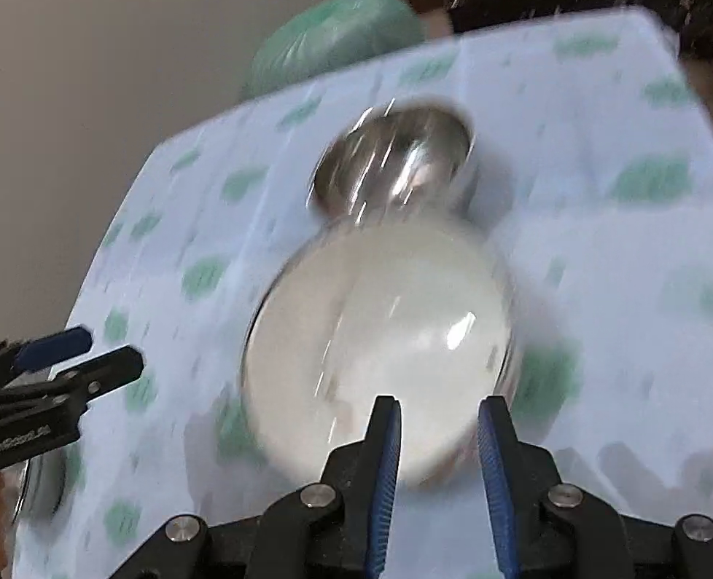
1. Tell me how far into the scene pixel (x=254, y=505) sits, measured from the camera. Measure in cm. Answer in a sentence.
Its depth is about 27.7 centimeters.
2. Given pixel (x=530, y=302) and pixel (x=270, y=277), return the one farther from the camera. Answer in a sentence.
Pixel (x=270, y=277) is the more distant one.
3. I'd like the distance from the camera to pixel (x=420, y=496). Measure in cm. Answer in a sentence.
The depth is 23.0 centimeters.
